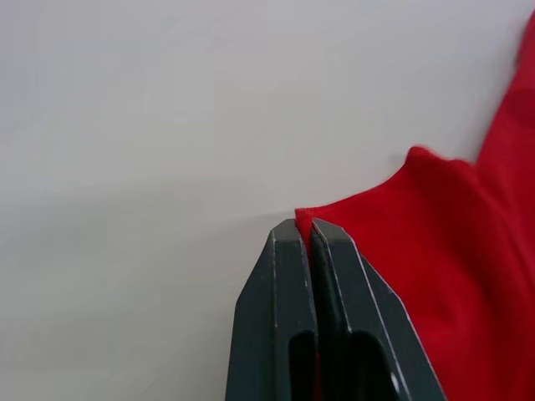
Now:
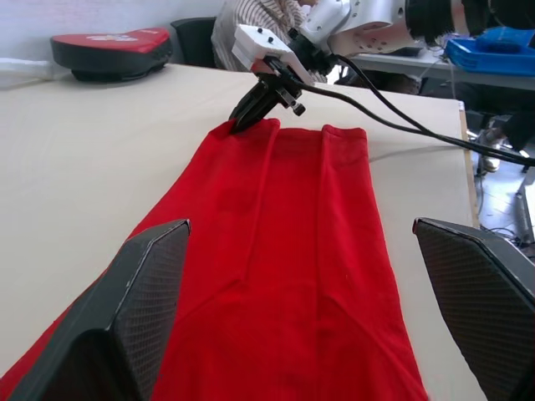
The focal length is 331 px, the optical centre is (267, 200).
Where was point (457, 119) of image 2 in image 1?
out of view
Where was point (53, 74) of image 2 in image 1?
out of view
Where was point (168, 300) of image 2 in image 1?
on the gripper
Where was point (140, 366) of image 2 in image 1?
on the gripper
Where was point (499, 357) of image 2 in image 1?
on the gripper
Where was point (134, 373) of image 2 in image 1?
on the gripper
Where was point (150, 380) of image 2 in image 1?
on the gripper
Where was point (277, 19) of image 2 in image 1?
out of view
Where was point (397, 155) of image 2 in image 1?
out of view
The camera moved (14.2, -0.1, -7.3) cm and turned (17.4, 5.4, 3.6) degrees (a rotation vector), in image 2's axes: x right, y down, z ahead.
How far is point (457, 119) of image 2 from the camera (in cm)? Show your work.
In image 1: out of view, so can't triangulate
Depth by eye: about 49.7 cm
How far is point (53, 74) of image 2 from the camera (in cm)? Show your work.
In image 1: out of view, so can't triangulate
Depth by eye: about 63.7 cm
